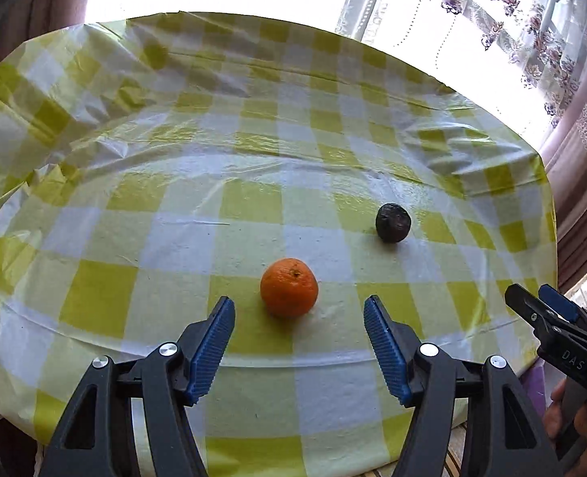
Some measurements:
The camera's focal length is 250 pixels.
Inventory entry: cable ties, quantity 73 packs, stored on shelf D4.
**Question:** Quick one: the orange at (x=289, y=286) or the checked tablecloth at (x=177, y=249), which is farther out from the camera? Answer in a sentence.
**Answer:** I'd go with the checked tablecloth.

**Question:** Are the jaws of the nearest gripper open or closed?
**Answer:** They are open.

**Question:** i need the depth for the spot at (x=172, y=271)
[inches] Tell me briefly.
**Answer:** 6.5 inches or so.

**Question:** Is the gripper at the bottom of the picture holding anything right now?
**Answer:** No, nothing is held between its fingers.

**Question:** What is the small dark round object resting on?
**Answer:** It is resting on the yellow and white checked tablecloth.

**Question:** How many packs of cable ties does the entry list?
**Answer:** 73 packs

**Question:** Estimate how far from the lens the spot at (x=282, y=407) is. [inches] Tell me briefly.
**Answer:** Approximately 5.0 inches.

